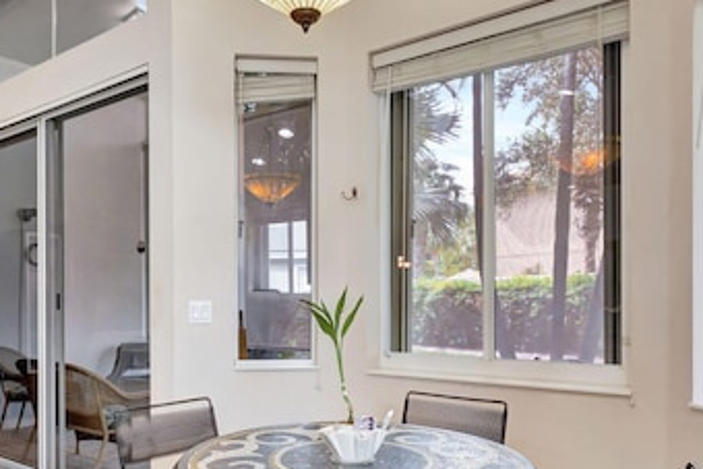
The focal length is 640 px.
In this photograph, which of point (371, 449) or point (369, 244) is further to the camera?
point (369, 244)

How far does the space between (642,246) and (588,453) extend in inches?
34.5

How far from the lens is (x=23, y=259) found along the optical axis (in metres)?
4.46

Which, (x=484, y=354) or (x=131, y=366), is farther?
(x=131, y=366)

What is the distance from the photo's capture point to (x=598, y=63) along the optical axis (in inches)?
115

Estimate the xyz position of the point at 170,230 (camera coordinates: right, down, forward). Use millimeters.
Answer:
(-977, -15, 3411)

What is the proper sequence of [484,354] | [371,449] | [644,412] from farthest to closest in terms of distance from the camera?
[484,354]
[644,412]
[371,449]

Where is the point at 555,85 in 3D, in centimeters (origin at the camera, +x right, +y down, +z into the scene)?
(91, -65, 305)

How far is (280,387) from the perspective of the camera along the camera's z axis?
342cm

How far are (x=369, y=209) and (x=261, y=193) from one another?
2.15 feet

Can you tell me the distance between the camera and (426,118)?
3428 mm

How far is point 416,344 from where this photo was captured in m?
3.35

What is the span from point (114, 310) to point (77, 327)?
1.24ft

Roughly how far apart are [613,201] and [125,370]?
9.38ft

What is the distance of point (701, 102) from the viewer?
252 centimetres

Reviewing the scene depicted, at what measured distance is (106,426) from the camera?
379cm

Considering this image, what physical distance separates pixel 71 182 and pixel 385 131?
7.13 feet

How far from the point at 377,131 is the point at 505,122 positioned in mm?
664

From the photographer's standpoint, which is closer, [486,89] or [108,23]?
[486,89]

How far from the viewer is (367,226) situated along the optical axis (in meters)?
3.41

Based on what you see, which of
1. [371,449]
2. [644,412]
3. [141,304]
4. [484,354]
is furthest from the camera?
[141,304]

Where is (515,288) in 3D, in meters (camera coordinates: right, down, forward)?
(0.77, 0.26, 3.07)

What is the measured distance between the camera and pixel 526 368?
9.70 ft
